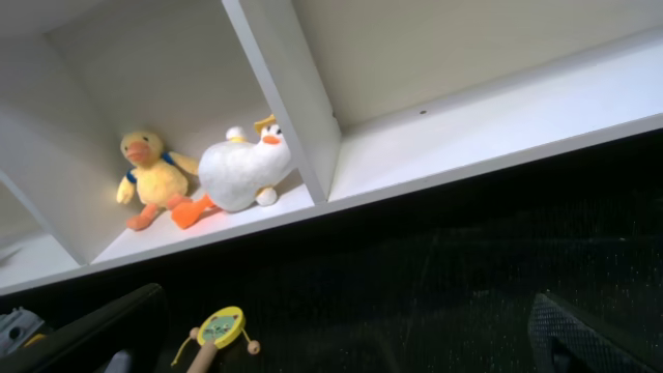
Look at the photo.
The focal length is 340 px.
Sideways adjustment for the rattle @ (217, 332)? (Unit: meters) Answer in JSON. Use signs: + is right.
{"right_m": -0.116}
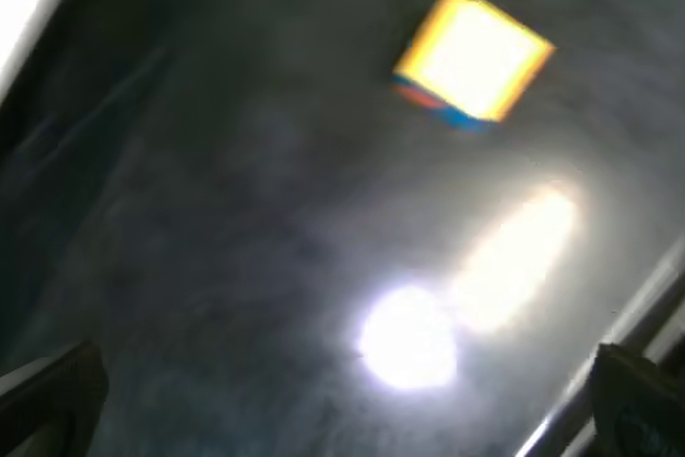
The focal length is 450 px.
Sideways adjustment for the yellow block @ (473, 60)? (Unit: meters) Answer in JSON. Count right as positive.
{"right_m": 0.076}
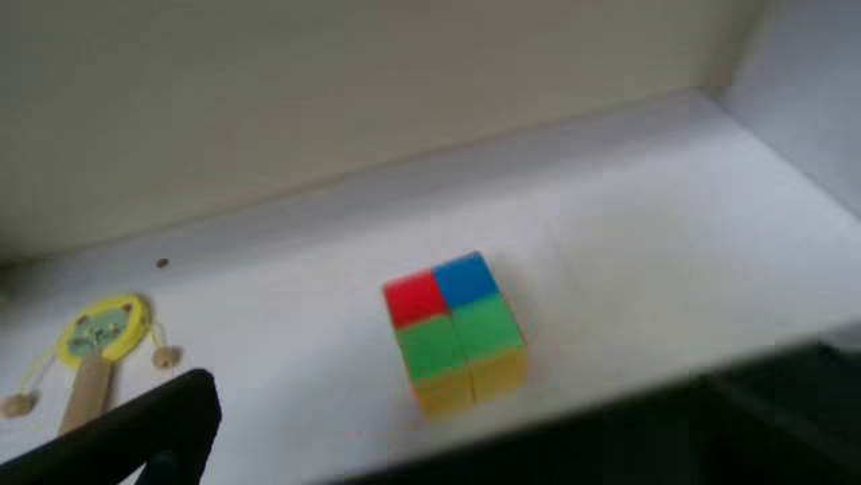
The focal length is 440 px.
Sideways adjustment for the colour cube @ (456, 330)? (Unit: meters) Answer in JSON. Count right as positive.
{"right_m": 0.011}
